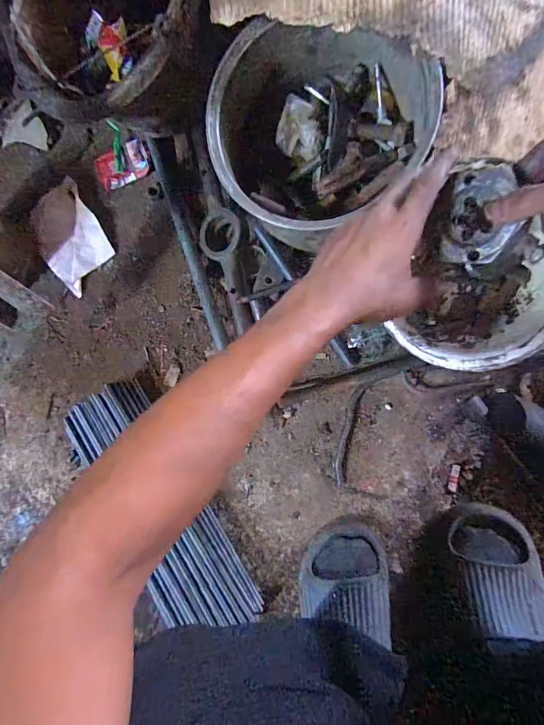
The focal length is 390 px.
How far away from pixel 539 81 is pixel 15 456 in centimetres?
84.3

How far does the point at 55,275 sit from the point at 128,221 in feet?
0.467

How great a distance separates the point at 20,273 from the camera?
0.596m

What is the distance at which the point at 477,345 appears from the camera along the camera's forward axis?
47.7 centimetres

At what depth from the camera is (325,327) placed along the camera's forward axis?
0.936 feet

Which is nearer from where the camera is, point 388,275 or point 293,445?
point 388,275

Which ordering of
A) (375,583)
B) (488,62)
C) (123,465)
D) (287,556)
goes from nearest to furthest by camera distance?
(123,465) → (488,62) → (375,583) → (287,556)

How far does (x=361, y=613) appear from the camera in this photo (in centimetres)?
45.7

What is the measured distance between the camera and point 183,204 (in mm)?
580

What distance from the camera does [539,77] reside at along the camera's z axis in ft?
1.378

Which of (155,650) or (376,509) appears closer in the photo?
(155,650)

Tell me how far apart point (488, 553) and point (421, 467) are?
116mm

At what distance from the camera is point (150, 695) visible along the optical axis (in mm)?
321

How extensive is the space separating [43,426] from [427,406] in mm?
563

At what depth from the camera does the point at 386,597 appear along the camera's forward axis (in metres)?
0.471

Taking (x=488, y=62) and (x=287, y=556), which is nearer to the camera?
(x=488, y=62)

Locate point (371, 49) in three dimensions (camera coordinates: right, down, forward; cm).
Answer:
(11.2, -35.4, 44.1)

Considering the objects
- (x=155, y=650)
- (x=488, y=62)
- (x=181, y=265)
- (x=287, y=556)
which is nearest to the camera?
(x=155, y=650)

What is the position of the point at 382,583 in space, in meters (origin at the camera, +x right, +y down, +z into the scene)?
(0.134, 0.269, 0.474)

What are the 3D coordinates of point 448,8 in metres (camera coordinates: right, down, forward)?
(0.167, -0.334, 0.368)

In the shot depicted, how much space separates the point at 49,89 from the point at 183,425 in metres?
0.494

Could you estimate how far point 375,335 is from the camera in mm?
526

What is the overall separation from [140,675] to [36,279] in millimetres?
564
